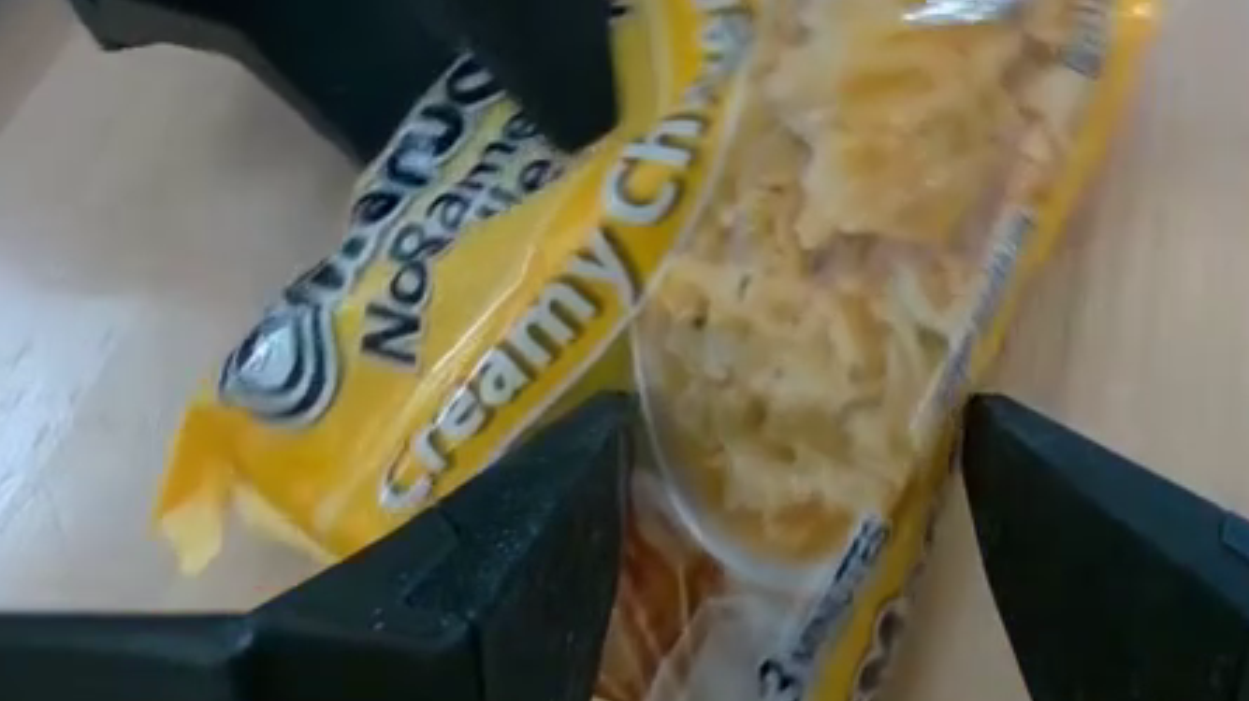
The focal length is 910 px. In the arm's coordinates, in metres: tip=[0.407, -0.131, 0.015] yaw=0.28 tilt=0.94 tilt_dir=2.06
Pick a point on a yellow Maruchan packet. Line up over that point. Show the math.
Yellow Maruchan packet: at (767, 264)
Spot straight below the gripper: (793, 428)
Error right in the image ≈ -0.001 m
Error up in the image ≈ 0.018 m
Image right, in the arm's axes = (cos(yaw), sin(yaw)) = (cos(0.28), sin(0.28)) = (0.961, 0.276)
Image up, in the arm's axes = (-sin(yaw), cos(yaw)) = (-0.276, 0.961)
Move = error right × image right + error up × image up = -0.001 × (0.961, 0.276) + 0.018 × (-0.276, 0.961) = (-0.006, 0.017) m
Goal = tip + move = (0.407, -0.131) + (-0.006, 0.017) = (0.401, -0.114) m
Length of the move = √((-0.006)² + 0.017²) = 0.018 m
Already lined up (within 0.02 m)? 0.018 < 0.02, so yes
